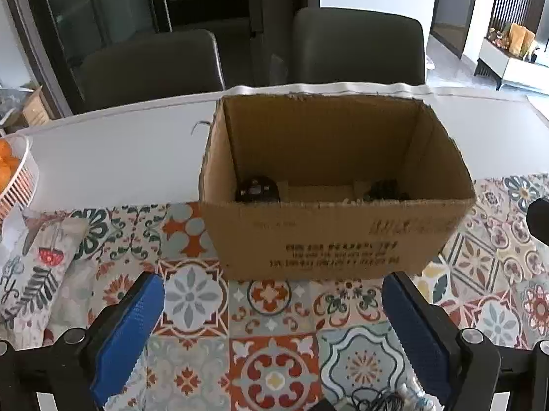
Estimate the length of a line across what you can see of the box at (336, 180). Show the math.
Physical size ≈ 19.6 cm
Edges: (336, 96), (337, 278)
Apparent size = √((337 − 336)² + (278 − 96)²) = 182 px
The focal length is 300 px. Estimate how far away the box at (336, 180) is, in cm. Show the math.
Depth = focal length × physical size / apparent size = 300 × 19.6 / 182 = 32.3 cm
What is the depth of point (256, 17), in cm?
141.8
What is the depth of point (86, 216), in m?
0.403
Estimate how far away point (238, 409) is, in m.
0.241
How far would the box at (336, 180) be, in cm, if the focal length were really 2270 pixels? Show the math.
Depth = focal length × physical size / apparent size = 2270 × 19.6 / 182 = 244.5 cm
